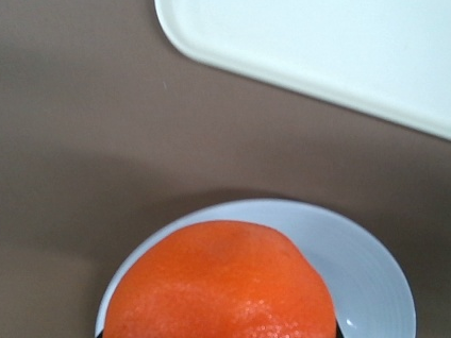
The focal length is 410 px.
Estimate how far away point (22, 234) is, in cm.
27.7
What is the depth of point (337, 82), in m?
0.257
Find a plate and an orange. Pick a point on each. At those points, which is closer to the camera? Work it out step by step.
Plate: pixel (367, 283), depth ≈ 27.7 cm
Orange: pixel (220, 323), depth ≈ 10.4 cm
Compare the depths: 10.4 < 27.7
Closer to the camera: orange
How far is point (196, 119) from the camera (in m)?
0.261
